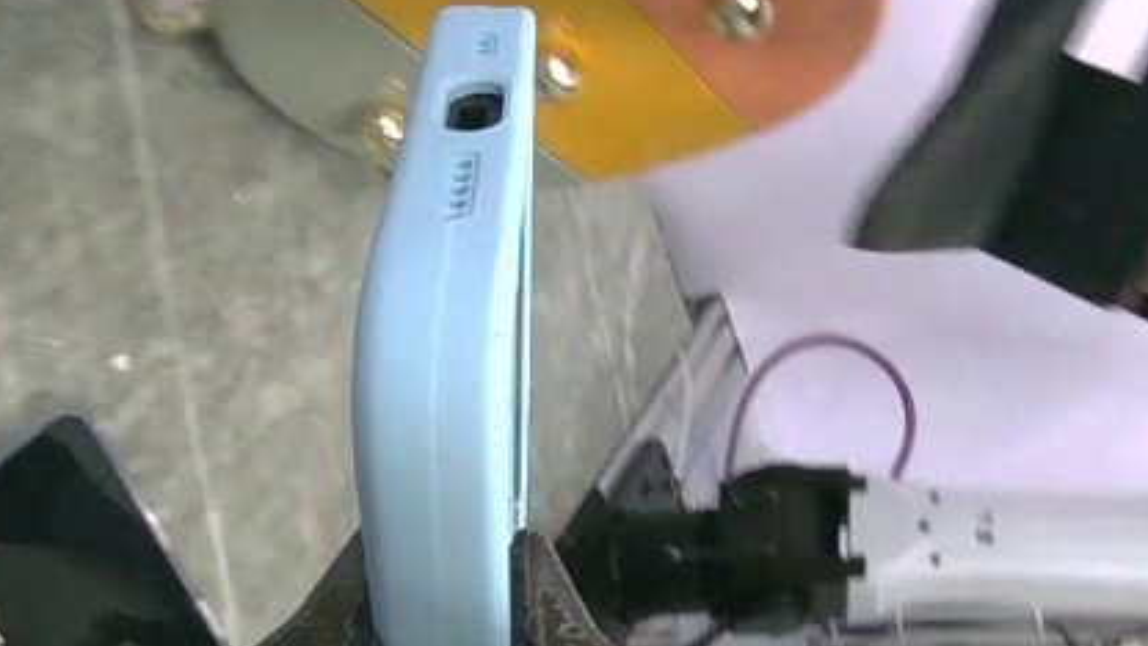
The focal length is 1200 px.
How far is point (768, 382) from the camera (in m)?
0.944
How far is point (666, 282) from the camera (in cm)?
85.4
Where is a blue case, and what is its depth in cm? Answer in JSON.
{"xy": [445, 376], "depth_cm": 8.7}
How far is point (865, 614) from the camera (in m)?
0.617
